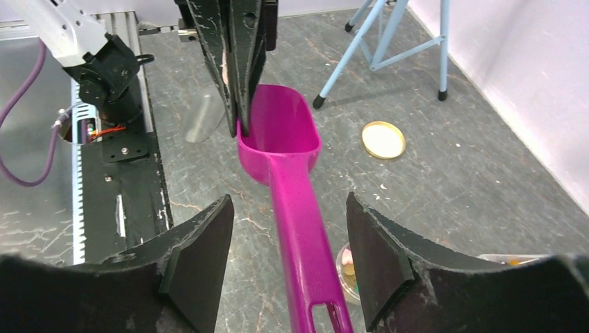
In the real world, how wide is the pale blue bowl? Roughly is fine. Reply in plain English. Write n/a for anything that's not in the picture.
n/a
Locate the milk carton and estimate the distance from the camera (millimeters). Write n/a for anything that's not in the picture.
n/a
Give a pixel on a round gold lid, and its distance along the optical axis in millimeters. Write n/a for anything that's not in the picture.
383,139, 583 mm
